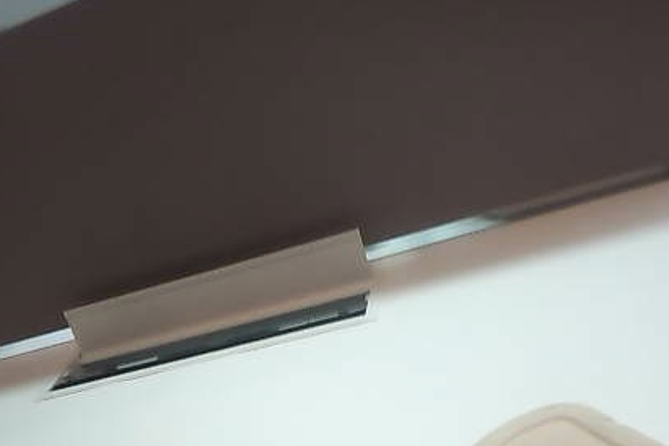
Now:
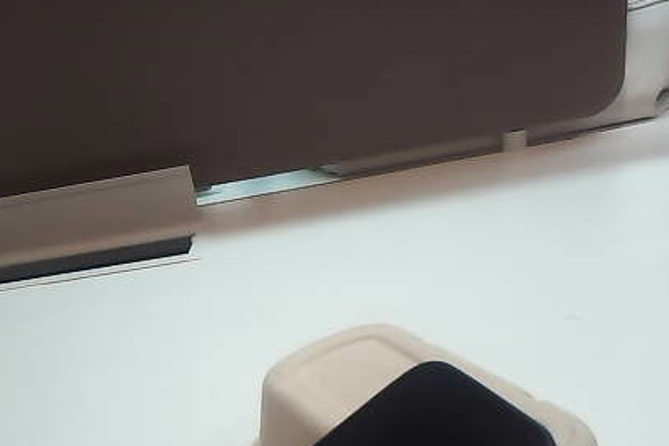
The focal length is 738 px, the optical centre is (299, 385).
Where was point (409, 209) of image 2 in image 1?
[579, 252]
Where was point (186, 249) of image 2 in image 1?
[362, 310]
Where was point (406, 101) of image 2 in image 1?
[568, 143]
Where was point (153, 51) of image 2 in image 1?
[322, 131]
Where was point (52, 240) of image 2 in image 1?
[241, 306]
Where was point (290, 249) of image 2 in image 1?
[463, 305]
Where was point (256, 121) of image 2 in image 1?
[419, 180]
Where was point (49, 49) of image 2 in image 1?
[231, 142]
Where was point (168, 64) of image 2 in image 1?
[336, 140]
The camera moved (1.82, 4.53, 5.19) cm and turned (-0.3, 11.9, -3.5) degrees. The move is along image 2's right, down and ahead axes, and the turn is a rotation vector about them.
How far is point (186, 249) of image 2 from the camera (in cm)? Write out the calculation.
Same point in image 1: (362, 310)
Lens distortion: small
Without the rotation = (362, 310) rotated by (0.3, -11.9, 3.5) degrees = (213, 305)
Shift in y = 305 − 249 = 56 px
Pixels from centre = 305 − 385 = -80 px
Depth = (focal length × move down − pixels from centre × move ahead) / shift = (738 × 4.53 − (-80) × 5.19) / 56 = (3343.14 − (-415.2)) / 56 = 3758.34 / 56 = 67.1 cm
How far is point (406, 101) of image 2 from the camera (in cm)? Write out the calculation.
Same point in image 1: (568, 143)
Lens distortion: small
Without the rotation = (568, 143) rotated by (0.3, -11.9, 3.5) degrees = (418, 163)
Shift in y = 163 − 101 = 62 px
Pixels from centre = 163 − 385 = -222 px
Depth = (focal length × move down − pixels from centre × move ahead) / shift = (738 × 4.53 − (-222) × 5.19) / 62 = (3343.14 − (-1152.18)) / 62 = 4495.32 / 62 = 72.5 cm
